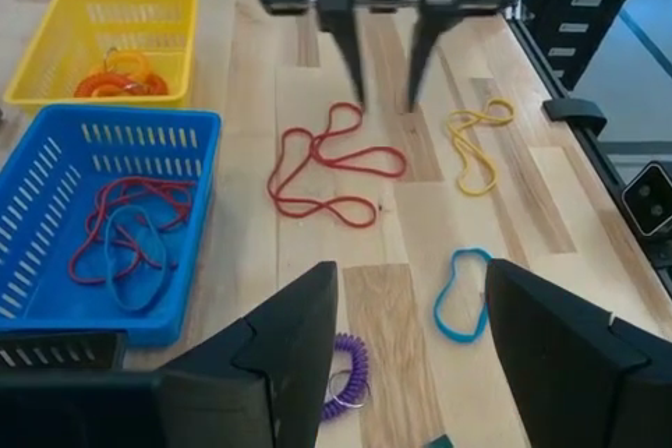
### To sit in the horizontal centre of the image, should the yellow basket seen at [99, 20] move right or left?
Right.

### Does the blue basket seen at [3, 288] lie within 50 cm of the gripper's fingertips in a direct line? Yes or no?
Yes.

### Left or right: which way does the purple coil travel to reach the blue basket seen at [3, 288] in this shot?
Left.

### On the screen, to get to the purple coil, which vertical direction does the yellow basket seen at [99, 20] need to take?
Down.

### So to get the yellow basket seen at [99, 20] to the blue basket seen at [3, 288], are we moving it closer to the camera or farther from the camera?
Closer.

